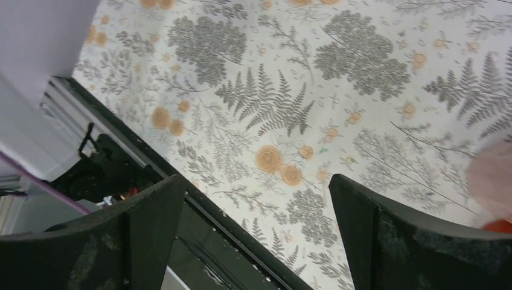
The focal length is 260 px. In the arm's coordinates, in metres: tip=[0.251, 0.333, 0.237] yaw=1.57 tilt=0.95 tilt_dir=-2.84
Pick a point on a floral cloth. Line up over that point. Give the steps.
Floral cloth: pixel (272, 109)
Going straight down, the gripper lands at: (322, 164)
Gap right in the picture: about -0.070 m
Gap up in the picture: about 0.080 m
Picture right, in the arm's axes = (cos(yaw), sin(yaw)) = (cos(1.57), sin(1.57)) = (0.001, 1.000)
Picture up, in the arm's axes = (-sin(yaw), cos(yaw)) = (-1.000, 0.001)
Move = gap right * picture right + gap up * picture up = -0.070 * (0.001, 1.000) + 0.080 * (-1.000, 0.001) = (-0.080, -0.070) m
Target = tip + move = (0.251, 0.333) + (-0.080, -0.070) = (0.171, 0.263) m
Distance to move = sqrt((-0.080)^2 + (-0.070)^2) = 0.106 m
Lined up before the move (within 0.02 m)? 0.106 >= 0.02, so no
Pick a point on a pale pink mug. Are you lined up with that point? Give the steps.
Pale pink mug: pixel (492, 179)
Going straight down, the gripper lands at: (322, 164)
Gap right in the picture: about 0.185 m
Gap up in the picture: about -0.015 m
Picture right, in the arm's axes = (cos(yaw), sin(yaw)) = (cos(1.57), sin(1.57)) = (0.001, 1.000)
Picture up, in the arm's axes = (-sin(yaw), cos(yaw)) = (-1.000, 0.001)
Move = gap right * picture right + gap up * picture up = 0.185 * (0.001, 1.000) + (-0.015) * (-1.000, 0.001) = (0.015, 0.185) m
Target = tip + move = (0.251, 0.333) + (0.015, 0.185) = (0.266, 0.518) m
Distance to move = sqrt(0.015^2 + 0.185^2) = 0.186 m
Lined up (within 0.02 m)? 0.186 >= 0.02, so no
